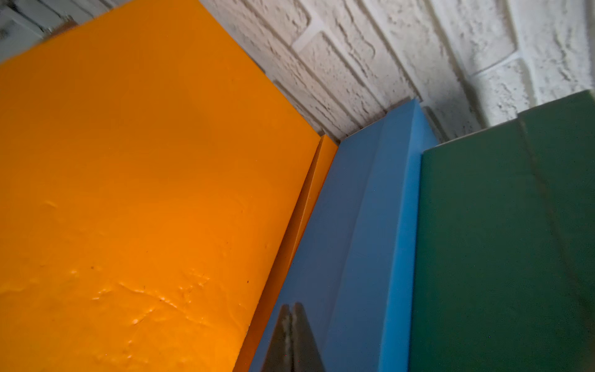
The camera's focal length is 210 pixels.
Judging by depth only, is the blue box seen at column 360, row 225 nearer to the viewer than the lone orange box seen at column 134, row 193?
no
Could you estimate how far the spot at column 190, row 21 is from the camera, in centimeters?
23.4cm
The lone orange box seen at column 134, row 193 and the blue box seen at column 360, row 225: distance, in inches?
7.8in
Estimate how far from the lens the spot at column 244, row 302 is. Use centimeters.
20.2cm
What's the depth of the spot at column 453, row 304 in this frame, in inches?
5.6in
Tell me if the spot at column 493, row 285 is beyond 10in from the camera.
no
